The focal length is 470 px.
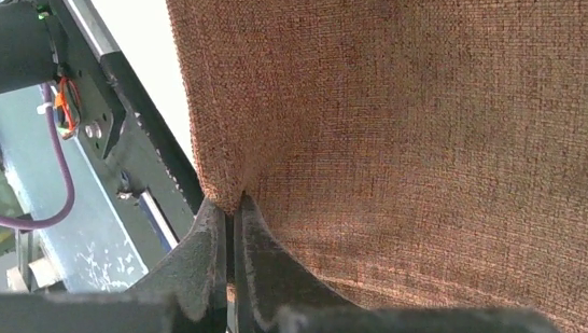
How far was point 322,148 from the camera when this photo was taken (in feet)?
0.495

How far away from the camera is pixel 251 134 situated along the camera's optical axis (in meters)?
0.133

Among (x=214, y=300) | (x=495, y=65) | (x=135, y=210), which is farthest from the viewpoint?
(x=135, y=210)

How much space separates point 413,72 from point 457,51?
1.3cm

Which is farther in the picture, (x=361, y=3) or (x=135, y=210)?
(x=135, y=210)

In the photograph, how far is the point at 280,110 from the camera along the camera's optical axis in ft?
0.449

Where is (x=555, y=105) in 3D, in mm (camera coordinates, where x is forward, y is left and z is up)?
(123, -64, 15)

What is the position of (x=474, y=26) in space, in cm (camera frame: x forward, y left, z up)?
(12.7, -4.7, 3.7)

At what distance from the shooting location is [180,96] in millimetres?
251

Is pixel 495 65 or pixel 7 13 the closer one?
pixel 495 65

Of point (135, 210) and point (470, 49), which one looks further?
point (135, 210)

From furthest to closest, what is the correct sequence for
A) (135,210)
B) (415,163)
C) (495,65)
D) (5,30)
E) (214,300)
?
1. (135,210)
2. (5,30)
3. (415,163)
4. (495,65)
5. (214,300)

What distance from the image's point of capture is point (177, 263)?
8.9cm

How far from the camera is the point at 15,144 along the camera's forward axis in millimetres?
606

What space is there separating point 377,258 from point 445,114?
0.056 meters

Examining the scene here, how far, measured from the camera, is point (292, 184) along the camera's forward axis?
0.152 m

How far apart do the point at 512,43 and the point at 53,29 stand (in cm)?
30.7

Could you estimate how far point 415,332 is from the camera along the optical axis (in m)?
0.033

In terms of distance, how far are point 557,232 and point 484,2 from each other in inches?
2.51

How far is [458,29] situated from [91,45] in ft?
0.859

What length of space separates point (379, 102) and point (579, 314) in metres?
0.078

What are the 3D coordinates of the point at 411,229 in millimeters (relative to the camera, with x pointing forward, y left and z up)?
(160, -38, -20)

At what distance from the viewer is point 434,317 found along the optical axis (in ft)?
0.113
